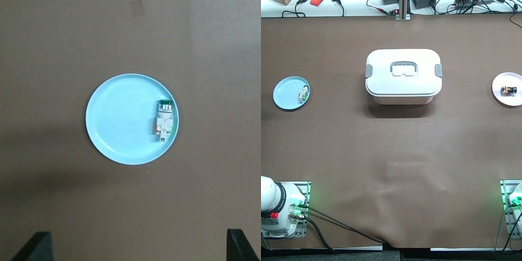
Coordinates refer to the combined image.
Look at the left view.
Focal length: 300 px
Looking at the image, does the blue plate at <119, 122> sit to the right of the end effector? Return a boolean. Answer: false
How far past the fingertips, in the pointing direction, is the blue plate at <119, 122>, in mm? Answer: 437 mm from the fingertips.
